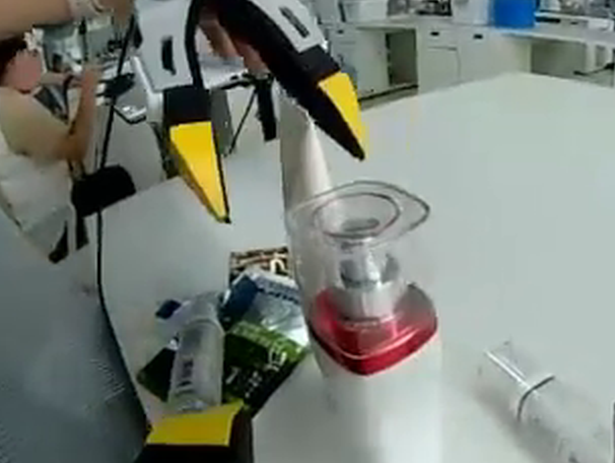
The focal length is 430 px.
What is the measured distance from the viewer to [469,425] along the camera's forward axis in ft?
0.721

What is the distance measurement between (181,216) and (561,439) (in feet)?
1.629

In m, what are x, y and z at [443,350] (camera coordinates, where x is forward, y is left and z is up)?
(0.276, -0.090, -0.083)

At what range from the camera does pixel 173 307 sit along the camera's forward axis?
0.382 meters

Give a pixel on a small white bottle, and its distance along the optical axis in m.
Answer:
[553, 417], 0.180 m

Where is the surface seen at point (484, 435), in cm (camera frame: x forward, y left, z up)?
(21.0, -9.4, -12.0)

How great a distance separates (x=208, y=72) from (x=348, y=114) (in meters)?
0.624

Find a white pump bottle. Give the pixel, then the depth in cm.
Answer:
(378, 382), 13.4 cm

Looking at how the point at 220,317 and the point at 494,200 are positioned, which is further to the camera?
the point at 494,200

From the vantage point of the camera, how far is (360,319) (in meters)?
0.132

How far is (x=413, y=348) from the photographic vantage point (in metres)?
0.133

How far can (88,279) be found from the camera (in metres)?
0.460

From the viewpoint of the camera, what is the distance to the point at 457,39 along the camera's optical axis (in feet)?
8.559

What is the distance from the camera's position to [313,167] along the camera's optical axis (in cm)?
18.0

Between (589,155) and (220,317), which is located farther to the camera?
(589,155)

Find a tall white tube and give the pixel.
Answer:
[307,163]

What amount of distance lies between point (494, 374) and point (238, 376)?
172 mm

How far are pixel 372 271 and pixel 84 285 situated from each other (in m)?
0.435

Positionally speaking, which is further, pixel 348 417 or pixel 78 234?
pixel 78 234

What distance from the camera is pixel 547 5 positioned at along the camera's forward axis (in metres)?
4.352
